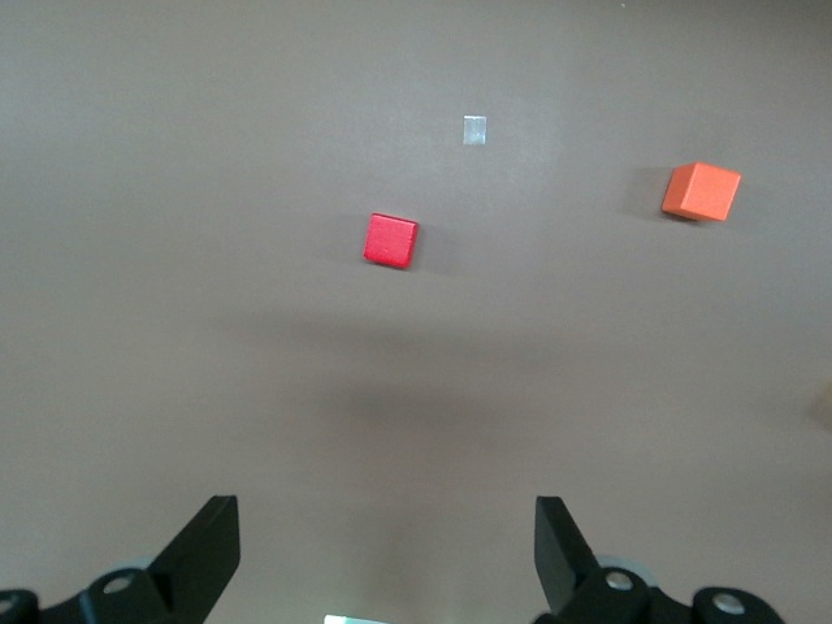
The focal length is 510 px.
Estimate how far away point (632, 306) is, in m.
0.581
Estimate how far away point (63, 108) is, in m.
0.562
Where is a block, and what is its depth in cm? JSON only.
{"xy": [700, 194], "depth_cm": 50.6}
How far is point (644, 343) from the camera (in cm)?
58.9
